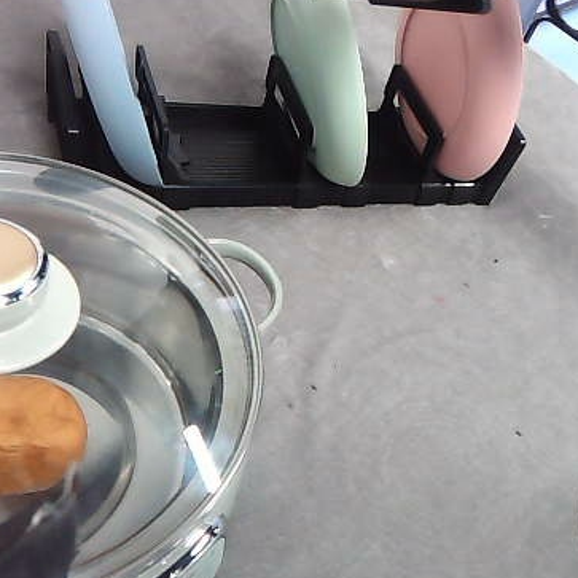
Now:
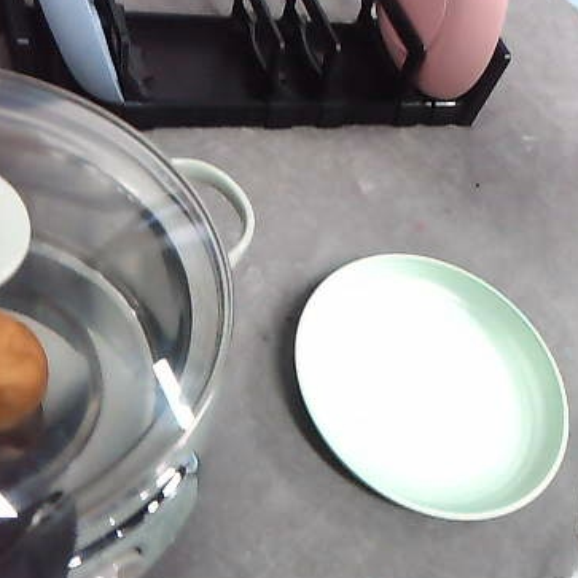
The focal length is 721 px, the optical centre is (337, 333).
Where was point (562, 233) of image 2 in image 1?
out of view
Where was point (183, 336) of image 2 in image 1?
[214, 403]
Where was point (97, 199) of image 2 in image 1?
[139, 276]
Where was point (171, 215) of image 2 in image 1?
[205, 290]
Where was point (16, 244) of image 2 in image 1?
[67, 318]
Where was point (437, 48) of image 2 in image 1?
[455, 134]
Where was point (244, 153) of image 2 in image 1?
[273, 231]
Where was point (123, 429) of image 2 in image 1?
[153, 492]
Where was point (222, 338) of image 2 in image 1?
[251, 404]
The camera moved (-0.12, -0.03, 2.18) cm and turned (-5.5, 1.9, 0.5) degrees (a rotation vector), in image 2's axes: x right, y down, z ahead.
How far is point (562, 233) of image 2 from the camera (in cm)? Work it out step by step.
In image 1: out of view, so can't triangulate
Estimated depth ≈ 66.5 cm
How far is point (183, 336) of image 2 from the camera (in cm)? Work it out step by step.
In image 1: (214, 403)
Lens distortion: small
Corrected for the turn = (214, 403) rotated by (5.5, -1.9, -0.5) degrees = (190, 335)
Disparity in x = 190 − 183 = 7 px, too small to triangulate
Estimated depth ≈ 34.1 cm
